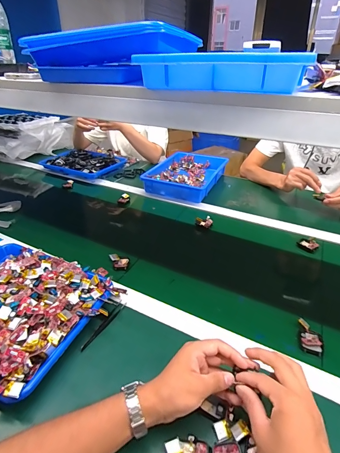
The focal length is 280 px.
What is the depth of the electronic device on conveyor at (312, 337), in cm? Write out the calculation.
Opposite edges: (298, 318), (321, 356)
Real span parallel to the image plane ≈ 7.8 cm
Span in the image = √((321 − 298)² + (356 − 318)²) = 44 px
Depth = focal length × real span / span in the image = 280 × 7.8 / 44 = 49.6 cm
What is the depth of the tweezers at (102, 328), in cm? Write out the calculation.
Opposite edges: (122, 304), (80, 351)
Real span parallel to the image plane ≈ 11.8 cm
Span in the image = √((122 − 80)² + (351 − 304)²) = 63 px
Depth = focal length × real span / span in the image = 280 × 11.8 / 63 = 52.4 cm
